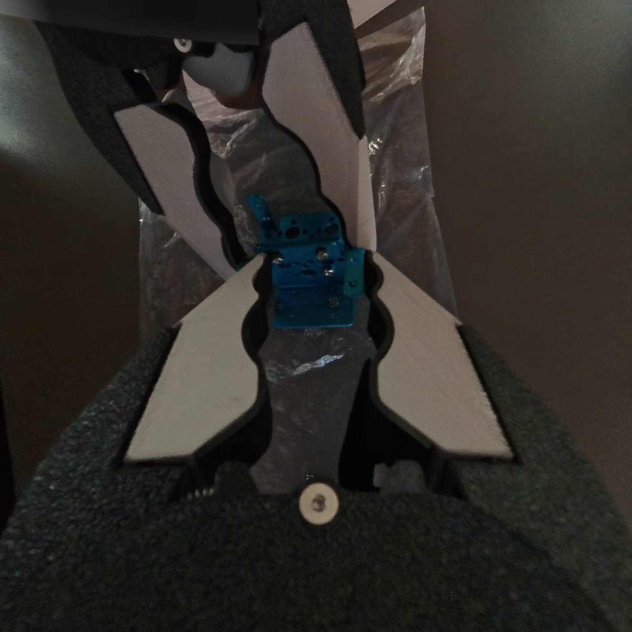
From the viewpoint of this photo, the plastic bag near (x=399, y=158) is 18 cm away.
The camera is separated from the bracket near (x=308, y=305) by 17 cm.
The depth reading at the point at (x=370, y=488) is 17 cm.
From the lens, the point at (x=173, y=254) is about 20 cm away.
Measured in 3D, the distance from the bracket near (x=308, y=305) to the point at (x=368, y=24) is 17 cm.
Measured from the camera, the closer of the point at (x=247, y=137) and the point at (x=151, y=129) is the point at (x=151, y=129).
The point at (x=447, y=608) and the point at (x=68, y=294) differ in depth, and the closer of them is the point at (x=447, y=608).
